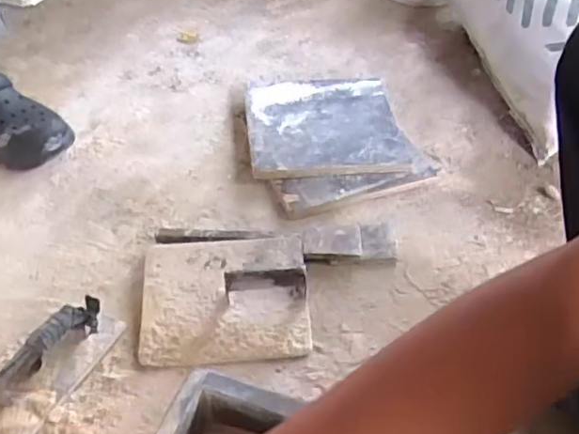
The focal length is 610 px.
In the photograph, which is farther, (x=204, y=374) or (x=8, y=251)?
(x=8, y=251)

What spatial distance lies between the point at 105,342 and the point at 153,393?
0.087 m

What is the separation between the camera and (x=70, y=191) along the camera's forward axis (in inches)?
35.69

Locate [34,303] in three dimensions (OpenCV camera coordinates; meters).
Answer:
(-0.322, 0.109, 0.794)

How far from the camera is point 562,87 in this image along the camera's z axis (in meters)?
0.504

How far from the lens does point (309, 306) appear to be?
78.0cm

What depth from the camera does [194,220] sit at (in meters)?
0.874

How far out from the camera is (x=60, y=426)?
0.674m

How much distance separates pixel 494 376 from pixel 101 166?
73.4 centimetres

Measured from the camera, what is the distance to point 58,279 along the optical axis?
0.813 m

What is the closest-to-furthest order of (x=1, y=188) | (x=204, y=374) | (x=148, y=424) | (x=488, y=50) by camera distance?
(x=204, y=374) < (x=148, y=424) < (x=1, y=188) < (x=488, y=50)

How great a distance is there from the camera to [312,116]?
1005mm

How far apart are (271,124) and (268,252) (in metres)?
0.258

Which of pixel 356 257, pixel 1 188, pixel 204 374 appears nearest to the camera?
pixel 204 374

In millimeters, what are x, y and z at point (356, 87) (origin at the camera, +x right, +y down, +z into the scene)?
(122, -233, 1081)

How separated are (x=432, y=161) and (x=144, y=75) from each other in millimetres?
539

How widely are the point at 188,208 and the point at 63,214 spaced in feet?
0.576

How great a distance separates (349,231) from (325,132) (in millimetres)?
205

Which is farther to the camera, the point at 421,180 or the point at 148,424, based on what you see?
the point at 421,180

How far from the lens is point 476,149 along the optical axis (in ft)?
3.298

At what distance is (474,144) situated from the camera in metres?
1.018

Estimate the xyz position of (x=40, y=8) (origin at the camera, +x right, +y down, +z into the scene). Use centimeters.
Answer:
(-51.1, -43.1, 127.4)

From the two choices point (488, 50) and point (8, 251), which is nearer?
point (8, 251)
